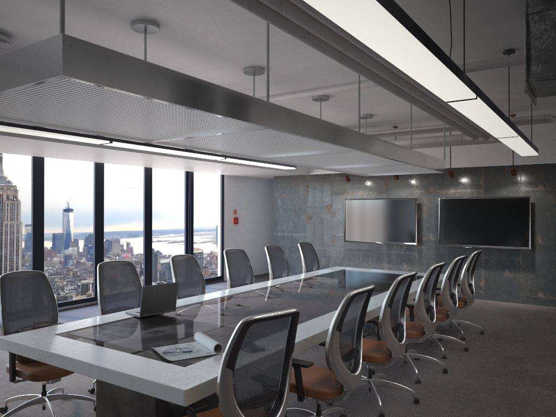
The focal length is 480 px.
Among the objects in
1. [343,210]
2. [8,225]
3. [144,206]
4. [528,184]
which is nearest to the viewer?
[8,225]

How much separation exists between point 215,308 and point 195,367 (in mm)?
1750

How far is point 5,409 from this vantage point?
4.01m

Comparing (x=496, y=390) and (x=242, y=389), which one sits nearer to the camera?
(x=242, y=389)

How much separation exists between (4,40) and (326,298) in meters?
4.10

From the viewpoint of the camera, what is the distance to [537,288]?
28.3ft

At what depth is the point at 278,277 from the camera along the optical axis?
280 inches

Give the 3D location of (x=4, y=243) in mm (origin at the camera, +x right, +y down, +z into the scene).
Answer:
(-4206, 538, 7393)

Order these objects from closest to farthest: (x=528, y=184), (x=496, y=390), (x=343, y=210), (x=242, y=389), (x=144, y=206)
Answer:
1. (x=242, y=389)
2. (x=496, y=390)
3. (x=528, y=184)
4. (x=144, y=206)
5. (x=343, y=210)

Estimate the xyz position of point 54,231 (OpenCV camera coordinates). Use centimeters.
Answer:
(-376, 39, 807)

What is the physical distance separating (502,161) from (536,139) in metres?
0.67

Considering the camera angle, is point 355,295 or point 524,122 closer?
point 355,295

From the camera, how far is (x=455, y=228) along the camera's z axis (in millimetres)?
9308

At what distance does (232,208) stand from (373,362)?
26.7ft

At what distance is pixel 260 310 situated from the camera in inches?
179

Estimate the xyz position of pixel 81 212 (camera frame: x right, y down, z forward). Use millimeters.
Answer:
(-3473, 72, 8497)

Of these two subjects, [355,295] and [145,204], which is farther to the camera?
[145,204]

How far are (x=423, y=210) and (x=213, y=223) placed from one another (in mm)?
4743

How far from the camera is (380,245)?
33.7 ft

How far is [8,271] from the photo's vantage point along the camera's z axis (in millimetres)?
7450

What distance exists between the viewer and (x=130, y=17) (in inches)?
164

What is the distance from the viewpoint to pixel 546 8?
366cm

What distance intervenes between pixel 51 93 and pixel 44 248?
6.09 metres
